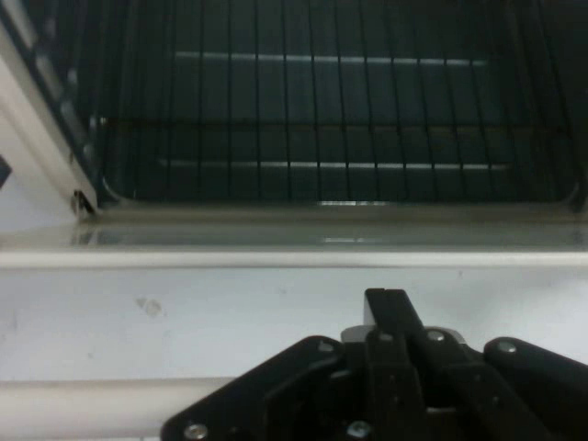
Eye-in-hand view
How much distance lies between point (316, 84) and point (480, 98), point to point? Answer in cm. 14.9 centimetres
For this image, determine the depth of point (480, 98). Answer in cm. 50.9 centimetres
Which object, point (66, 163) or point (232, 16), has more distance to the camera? point (232, 16)
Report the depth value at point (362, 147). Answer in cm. 48.3 centimetres
